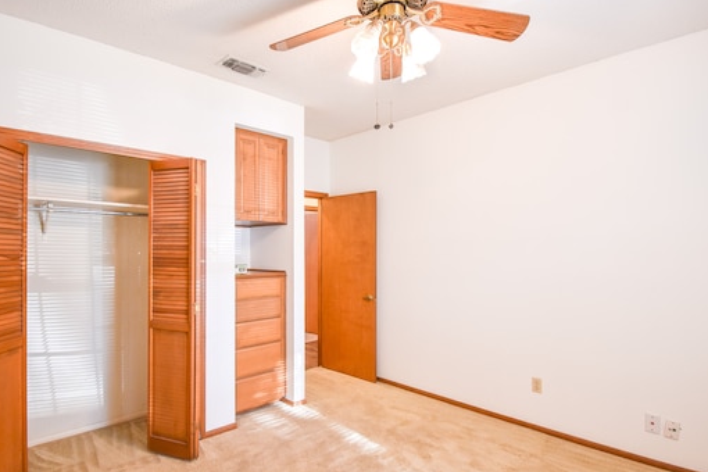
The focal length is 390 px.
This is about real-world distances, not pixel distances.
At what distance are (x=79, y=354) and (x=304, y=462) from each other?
1868 mm

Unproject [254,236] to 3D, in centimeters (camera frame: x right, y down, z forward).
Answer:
(-99, 1, 385)

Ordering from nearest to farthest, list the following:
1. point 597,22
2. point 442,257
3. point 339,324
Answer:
1. point 597,22
2. point 442,257
3. point 339,324

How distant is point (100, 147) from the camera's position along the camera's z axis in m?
2.45

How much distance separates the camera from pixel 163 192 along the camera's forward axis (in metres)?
2.55

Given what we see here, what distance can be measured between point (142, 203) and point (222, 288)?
102 cm

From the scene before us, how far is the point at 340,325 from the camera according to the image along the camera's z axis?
14.6 feet

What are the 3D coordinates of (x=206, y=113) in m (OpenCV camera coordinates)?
(-1.13, -0.93, 2.95)

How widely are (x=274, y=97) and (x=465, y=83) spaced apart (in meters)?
1.57

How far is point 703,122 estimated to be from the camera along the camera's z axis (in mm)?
2543

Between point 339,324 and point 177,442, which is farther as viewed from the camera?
point 339,324

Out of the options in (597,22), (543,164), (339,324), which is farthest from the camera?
(339,324)

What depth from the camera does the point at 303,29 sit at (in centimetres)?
240

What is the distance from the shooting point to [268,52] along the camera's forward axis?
2.64 metres

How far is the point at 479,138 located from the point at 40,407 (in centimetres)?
397

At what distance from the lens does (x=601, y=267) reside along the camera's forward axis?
9.37 ft

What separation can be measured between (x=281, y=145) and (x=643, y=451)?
137 inches

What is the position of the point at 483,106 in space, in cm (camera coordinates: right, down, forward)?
(109, -110, 347)

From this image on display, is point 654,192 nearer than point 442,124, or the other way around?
point 654,192

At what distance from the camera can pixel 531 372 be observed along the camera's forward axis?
3.14m

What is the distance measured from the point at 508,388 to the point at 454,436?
0.65 metres

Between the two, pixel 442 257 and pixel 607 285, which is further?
pixel 442 257

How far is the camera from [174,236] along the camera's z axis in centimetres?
253
